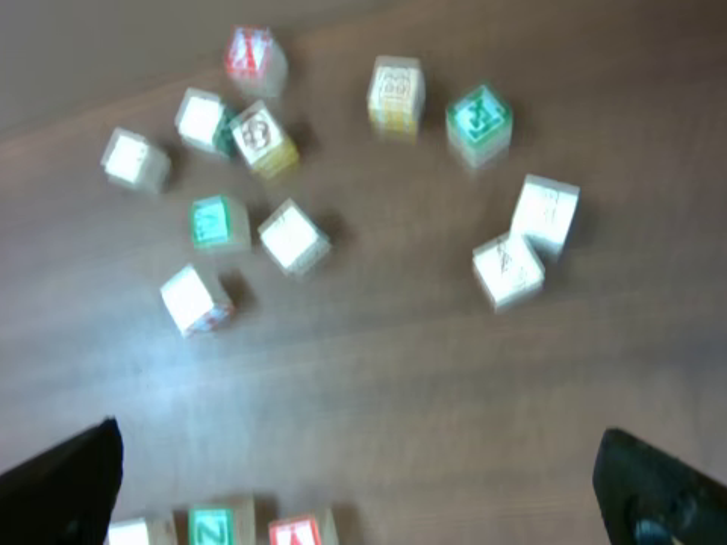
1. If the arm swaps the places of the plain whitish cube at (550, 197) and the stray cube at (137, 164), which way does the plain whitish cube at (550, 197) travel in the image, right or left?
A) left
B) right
A) left
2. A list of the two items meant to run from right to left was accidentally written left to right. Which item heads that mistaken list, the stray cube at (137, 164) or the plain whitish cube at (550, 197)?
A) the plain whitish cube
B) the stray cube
B) the stray cube
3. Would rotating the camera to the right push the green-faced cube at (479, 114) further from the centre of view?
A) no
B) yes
A) no
